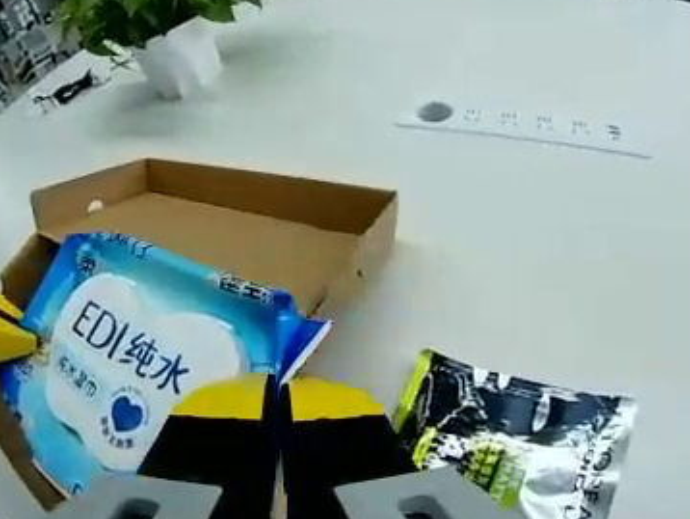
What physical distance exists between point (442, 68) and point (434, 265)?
0.328m

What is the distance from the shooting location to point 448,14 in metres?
0.627

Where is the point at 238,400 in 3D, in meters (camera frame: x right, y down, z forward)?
(-0.026, 0.037, 0.098)

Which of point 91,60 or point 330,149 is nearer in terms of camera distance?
point 330,149

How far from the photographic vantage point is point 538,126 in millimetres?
390

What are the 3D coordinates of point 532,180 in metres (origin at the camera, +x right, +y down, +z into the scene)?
(0.177, -0.066, 0.346)

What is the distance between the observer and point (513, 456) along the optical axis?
213mm

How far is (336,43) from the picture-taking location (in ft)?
2.075

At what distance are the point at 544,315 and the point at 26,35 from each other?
6816mm

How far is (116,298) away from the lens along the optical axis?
159mm

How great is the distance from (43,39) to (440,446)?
647.3 cm

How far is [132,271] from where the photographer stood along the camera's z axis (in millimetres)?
165

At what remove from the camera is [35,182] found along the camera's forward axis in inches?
23.16

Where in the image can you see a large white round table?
(662,261)

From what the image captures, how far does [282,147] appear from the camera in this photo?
0.463m

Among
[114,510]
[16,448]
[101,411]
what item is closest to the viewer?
[114,510]

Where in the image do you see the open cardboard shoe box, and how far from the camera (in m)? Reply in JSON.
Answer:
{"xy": [238, 218], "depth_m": 0.361}

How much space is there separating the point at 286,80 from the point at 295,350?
55.2 centimetres

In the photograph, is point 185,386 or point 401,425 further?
point 401,425

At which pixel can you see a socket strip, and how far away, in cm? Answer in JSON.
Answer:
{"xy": [527, 126], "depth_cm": 39.4}
